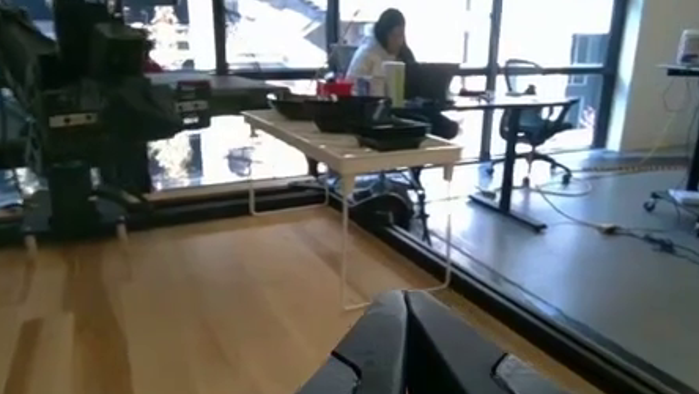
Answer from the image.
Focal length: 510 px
Need depth of the spot at pixel (565, 89) from the camera. Answer: Approx. 14.4 ft.
depth of the spot at pixel (274, 60) Answer: Approx. 11.1 ft.
Which of these is closer to the viewer: the spot at pixel (476, 126) or the spot at pixel (545, 276)? Answer: The spot at pixel (545, 276).
Work out how far the spot at pixel (542, 234) is from the camera's viewpoint. Answer: Approx. 10.3 ft.
Which one's nearer, the spot at pixel (611, 41) or the spot at pixel (666, 68)? Answer: The spot at pixel (666, 68).
Give the 3D distance separating the spot at pixel (565, 89) and the spot at pixel (611, 41). Answer: Approx. 1.9 ft.
